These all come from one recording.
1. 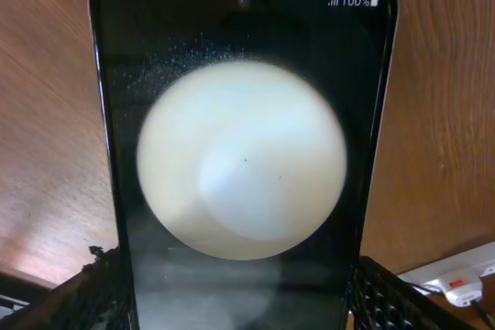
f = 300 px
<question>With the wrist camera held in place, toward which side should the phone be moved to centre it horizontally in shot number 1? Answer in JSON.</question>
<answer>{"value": "left"}</answer>
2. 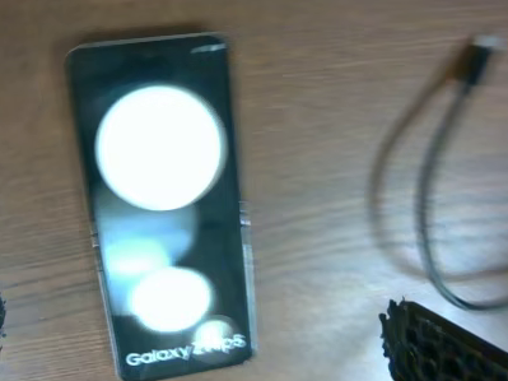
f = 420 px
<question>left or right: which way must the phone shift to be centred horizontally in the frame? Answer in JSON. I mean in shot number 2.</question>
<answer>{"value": "right"}</answer>
